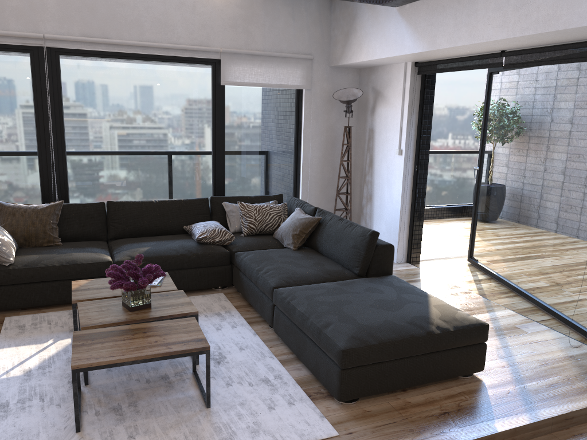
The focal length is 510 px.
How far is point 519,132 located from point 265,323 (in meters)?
2.91

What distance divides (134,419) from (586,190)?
11.2 feet

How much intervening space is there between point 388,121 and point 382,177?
0.61m

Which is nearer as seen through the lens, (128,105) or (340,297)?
(340,297)

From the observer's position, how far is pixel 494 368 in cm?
318

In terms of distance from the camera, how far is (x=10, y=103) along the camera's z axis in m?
4.64

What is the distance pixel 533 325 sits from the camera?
3868 mm

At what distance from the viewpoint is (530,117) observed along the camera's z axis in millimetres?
4471

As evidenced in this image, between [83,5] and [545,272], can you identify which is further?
[83,5]

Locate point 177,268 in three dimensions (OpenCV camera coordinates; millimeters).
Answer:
(-968, 339, 4241)

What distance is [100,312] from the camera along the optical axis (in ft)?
9.74

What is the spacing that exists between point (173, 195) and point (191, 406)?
3.11m

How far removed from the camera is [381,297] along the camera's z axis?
10.8ft

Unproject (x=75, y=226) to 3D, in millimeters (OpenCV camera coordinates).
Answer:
(-1933, -11, 4505)

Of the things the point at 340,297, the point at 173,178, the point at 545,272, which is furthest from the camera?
the point at 173,178

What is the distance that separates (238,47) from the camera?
525 cm

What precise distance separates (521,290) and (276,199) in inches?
98.2

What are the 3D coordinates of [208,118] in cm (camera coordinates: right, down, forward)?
(-89, -115, 538)

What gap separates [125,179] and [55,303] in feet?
5.45

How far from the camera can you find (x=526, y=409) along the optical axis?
2.74m

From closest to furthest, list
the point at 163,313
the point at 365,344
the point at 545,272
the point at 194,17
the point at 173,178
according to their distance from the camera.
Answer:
1. the point at 365,344
2. the point at 163,313
3. the point at 545,272
4. the point at 194,17
5. the point at 173,178

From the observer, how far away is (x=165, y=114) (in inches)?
204
